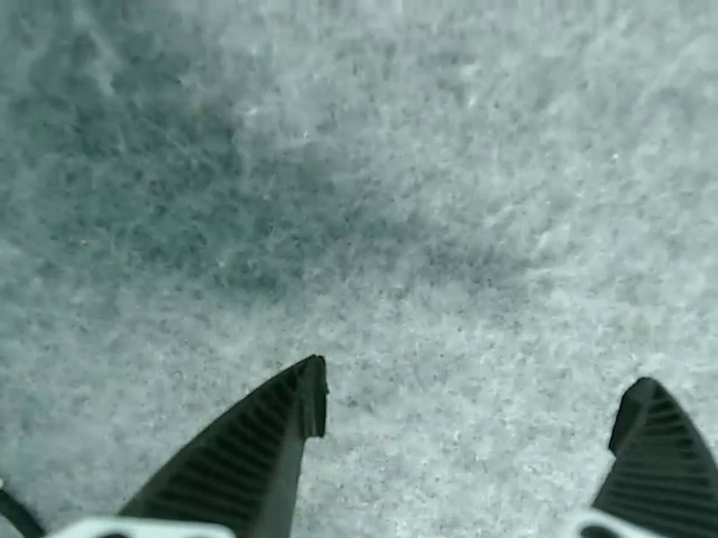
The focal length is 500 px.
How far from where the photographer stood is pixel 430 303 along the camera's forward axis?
0.144 metres

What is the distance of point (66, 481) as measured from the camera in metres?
0.157

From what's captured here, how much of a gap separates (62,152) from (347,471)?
0.398 feet

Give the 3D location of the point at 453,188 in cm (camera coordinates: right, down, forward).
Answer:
(2.2, -2.2, 13.7)

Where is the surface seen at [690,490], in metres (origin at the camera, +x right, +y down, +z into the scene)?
(0.050, 0.035, 0.080)

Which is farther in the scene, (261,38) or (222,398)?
(222,398)

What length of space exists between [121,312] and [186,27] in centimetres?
7.9

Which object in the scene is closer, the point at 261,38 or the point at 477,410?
the point at 261,38

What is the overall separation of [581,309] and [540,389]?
0.027m

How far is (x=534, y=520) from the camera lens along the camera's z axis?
160 millimetres

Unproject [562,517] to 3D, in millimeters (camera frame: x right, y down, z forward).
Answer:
(60, 78, 160)

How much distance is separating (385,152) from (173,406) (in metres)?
0.097

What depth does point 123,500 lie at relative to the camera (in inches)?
6.24

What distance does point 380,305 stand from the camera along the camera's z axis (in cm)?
14.5

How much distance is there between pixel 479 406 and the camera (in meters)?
0.152

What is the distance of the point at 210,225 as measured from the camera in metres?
0.140

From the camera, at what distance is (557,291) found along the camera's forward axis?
0.472 feet

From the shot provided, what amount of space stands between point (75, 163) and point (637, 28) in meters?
0.152

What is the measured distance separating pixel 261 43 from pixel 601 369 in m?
0.131

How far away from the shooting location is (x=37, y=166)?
0.136m
